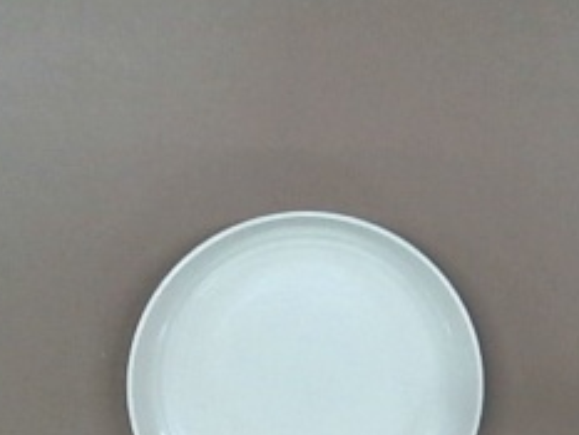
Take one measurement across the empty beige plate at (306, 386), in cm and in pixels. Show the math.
True size ≈ 19.8 cm
Edges: (127, 386), (483, 386)
Size in pixels = 483 − 127 = 356 px
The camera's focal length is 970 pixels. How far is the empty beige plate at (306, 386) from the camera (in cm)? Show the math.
Distance = focal length × true size / size in pixels = 970 × 19.8 / 356 = 53.9 cm
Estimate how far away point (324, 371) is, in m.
0.55
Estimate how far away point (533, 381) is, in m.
0.56
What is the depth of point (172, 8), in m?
0.54
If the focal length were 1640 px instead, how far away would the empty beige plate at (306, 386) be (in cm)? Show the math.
Distance = focal length × true size / size in pixels = 1640 × 19.8 / 356 = 91.2 cm
